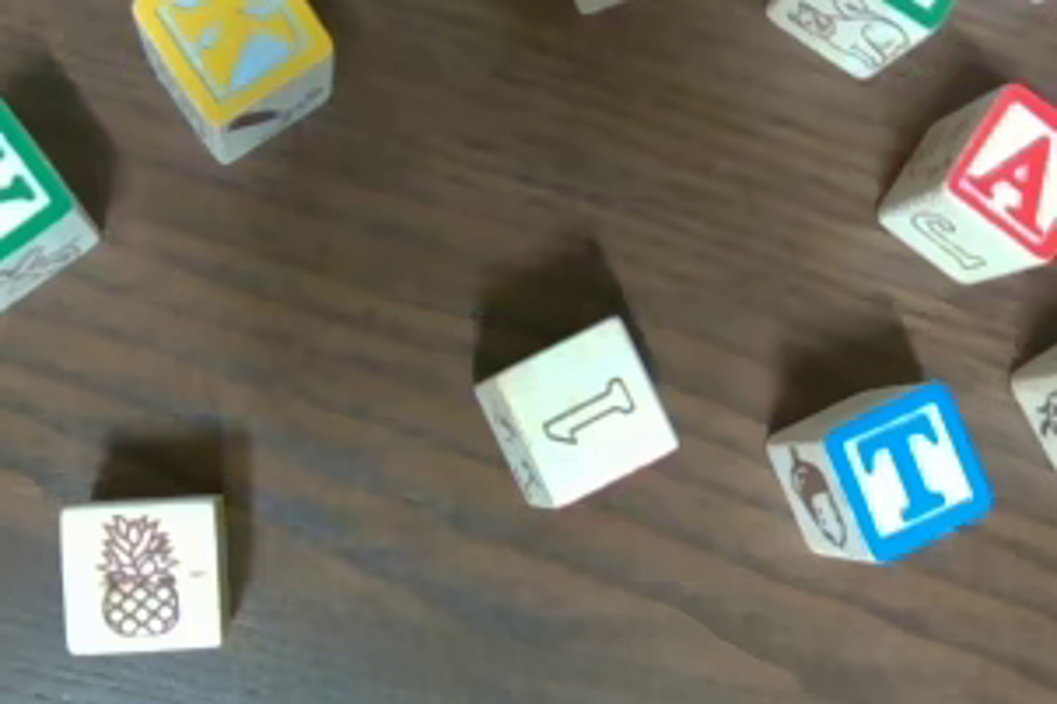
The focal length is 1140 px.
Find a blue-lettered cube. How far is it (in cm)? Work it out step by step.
Location: (876, 464)
Opposite edges: (796, 512), (970, 438)
Size in pixels = sqrt((970 - 796)^2 + (512 - 438)^2) = 189 px
Actual size ≈ 3.9 cm
Depth = focal length * actual size / size in pixels = 1140 * 3.9 / 189 = 23.5 cm
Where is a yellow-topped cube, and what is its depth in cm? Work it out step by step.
Location: (232, 29)
Opposite edges: (168, 91), (302, 1)
Size in pixels = sqrt((302 - 168)^2 + (91 - 1)^2) = 161 px
Actual size ≈ 3.2 cm
Depth = focal length * actual size / size in pixels = 1140 * 3.2 / 161 = 22.7 cm
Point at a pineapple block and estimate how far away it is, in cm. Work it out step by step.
Location: (145, 548)
Opposite edges: (66, 580), (226, 572)
Size in pixels = sqrt((226 - 66)^2 + (580 - 572)^2) = 160 px
Actual size ≈ 3.1 cm
Depth = focal length * actual size / size in pixels = 1140 * 3.1 / 160 = 22.1 cm
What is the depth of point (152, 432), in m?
0.25
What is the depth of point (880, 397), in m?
0.24
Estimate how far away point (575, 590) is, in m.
0.26
